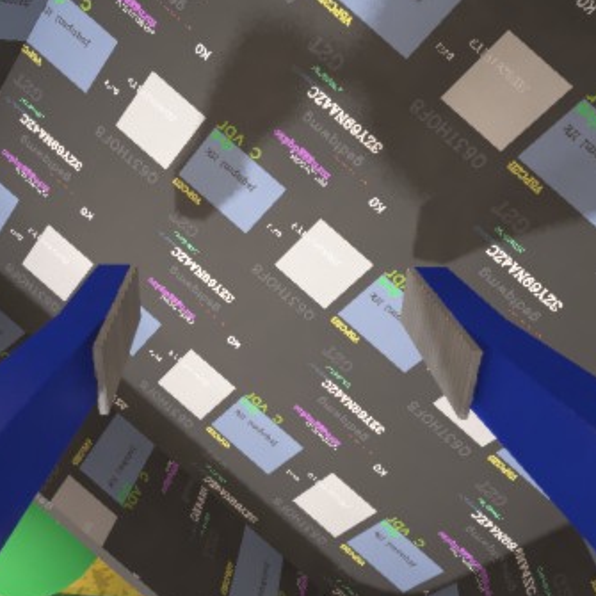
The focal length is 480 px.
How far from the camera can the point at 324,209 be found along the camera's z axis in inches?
5.75

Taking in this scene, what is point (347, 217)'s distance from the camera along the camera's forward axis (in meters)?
0.147

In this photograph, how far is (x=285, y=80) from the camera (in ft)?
0.426

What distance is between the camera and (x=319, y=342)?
16.7cm

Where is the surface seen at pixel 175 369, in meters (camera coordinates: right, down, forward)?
(-0.047, 0.025, 0.180)

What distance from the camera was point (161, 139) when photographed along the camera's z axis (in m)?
0.141

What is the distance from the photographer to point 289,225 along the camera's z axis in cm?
15.0

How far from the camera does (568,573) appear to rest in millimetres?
178

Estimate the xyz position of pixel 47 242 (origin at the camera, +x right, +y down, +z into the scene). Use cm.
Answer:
(-9.2, -2.0, 16.2)

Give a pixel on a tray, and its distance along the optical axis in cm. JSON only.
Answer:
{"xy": [301, 130], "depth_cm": 13.6}

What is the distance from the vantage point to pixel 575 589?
0.568 feet
